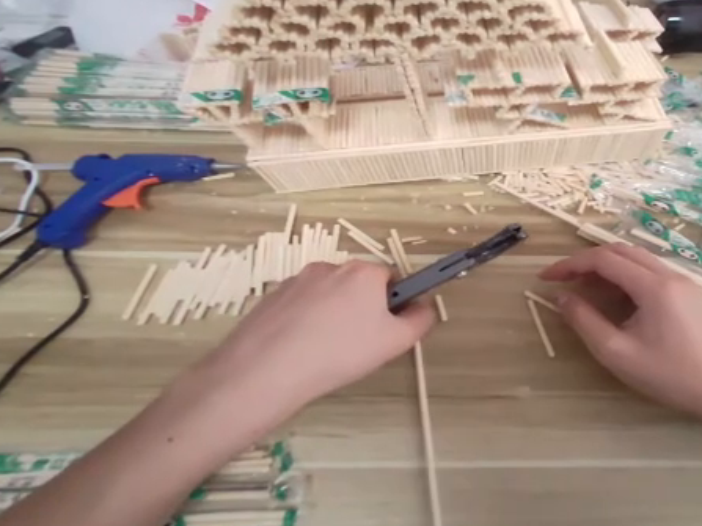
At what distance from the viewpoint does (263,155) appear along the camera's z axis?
0.398m

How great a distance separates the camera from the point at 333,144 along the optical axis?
38.7 cm

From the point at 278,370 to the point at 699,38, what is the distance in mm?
626

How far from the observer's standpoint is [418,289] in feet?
1.079

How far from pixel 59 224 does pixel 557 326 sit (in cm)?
37.8

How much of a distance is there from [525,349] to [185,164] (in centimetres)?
33.8

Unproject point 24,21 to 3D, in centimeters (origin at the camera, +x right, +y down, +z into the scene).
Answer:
(-37.6, -38.6, 66.8)

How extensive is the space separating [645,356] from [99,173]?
0.450 m

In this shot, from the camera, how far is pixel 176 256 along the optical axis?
0.444 meters

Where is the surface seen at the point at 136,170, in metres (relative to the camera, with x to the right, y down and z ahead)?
(-0.168, -0.106, 0.470)

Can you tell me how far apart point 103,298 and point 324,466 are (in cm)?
22.4

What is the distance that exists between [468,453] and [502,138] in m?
0.273

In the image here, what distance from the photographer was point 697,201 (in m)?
0.349

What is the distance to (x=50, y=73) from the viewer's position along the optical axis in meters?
0.538

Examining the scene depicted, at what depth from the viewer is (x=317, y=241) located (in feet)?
1.375

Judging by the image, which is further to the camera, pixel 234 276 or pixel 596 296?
pixel 234 276

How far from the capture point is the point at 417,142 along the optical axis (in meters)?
0.373

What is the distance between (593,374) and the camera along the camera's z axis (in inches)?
12.77

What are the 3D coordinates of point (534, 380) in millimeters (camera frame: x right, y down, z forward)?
(119, 101, 330)
